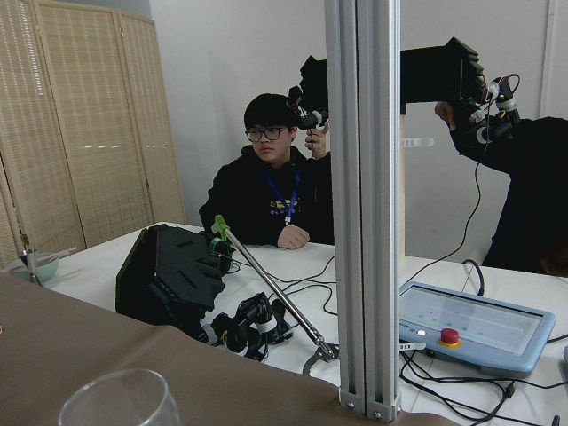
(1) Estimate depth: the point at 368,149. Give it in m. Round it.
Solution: 0.38 m
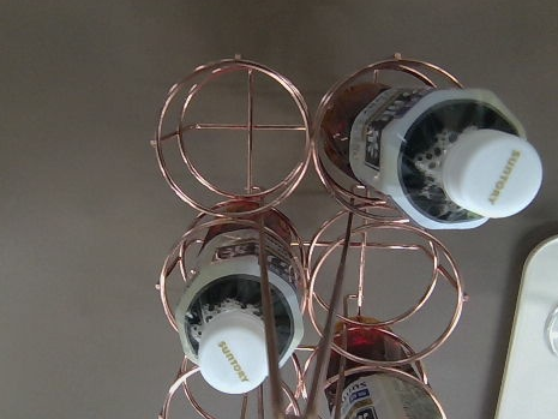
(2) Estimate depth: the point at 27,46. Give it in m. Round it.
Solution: 0.45 m
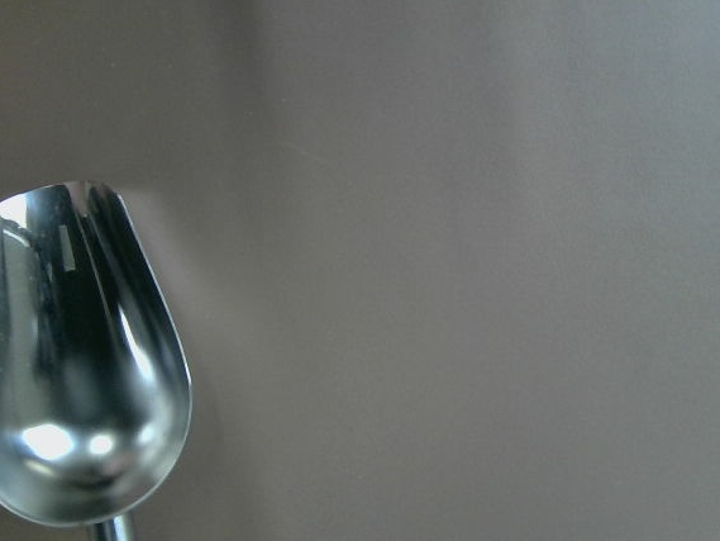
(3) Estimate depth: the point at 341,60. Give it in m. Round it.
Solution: 0.27 m
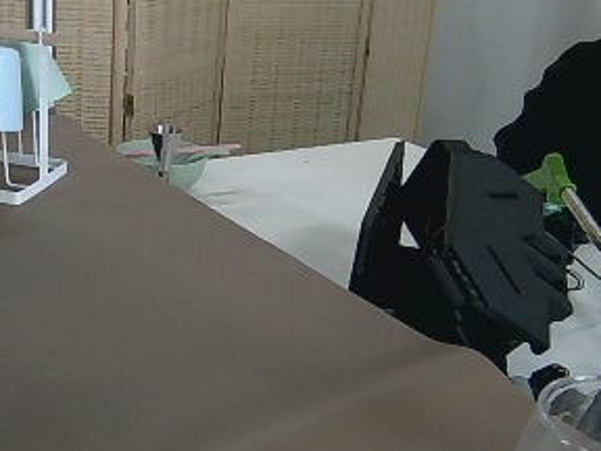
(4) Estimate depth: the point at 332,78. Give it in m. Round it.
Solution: 2.43 m
